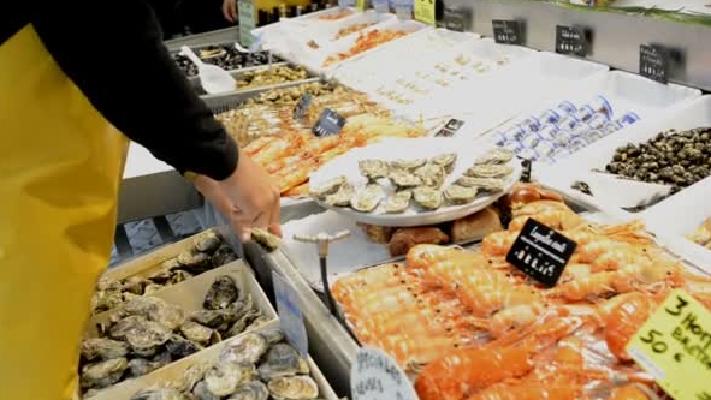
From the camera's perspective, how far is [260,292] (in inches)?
72.5

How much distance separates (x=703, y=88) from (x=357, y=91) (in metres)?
1.42

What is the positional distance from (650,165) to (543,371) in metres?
1.09

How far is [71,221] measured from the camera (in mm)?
1417

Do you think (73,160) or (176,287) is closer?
(73,160)

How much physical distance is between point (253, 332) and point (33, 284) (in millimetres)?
504

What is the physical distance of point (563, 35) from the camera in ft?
9.68

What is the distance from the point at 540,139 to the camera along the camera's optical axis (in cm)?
240

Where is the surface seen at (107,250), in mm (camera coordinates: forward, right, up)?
(1540, -552, -113)

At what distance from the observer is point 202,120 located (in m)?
1.24

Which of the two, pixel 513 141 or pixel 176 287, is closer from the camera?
pixel 176 287

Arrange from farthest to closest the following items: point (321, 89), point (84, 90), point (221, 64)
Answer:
point (221, 64)
point (321, 89)
point (84, 90)

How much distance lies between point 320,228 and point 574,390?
1046 mm

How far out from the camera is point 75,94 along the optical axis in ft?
4.41

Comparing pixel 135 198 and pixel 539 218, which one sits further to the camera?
pixel 135 198

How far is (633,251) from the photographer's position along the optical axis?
153cm

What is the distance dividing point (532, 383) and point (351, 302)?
486 mm

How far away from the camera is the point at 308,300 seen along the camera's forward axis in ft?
5.27

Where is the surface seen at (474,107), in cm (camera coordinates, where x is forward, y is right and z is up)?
(280, 48, 38)

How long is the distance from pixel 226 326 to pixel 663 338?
1123 mm

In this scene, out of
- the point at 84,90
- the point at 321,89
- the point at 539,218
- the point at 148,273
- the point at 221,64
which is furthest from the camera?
the point at 221,64

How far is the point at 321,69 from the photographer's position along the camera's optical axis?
3689 millimetres

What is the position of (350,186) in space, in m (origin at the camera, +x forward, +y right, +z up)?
(1.95, -0.01, 0.04)
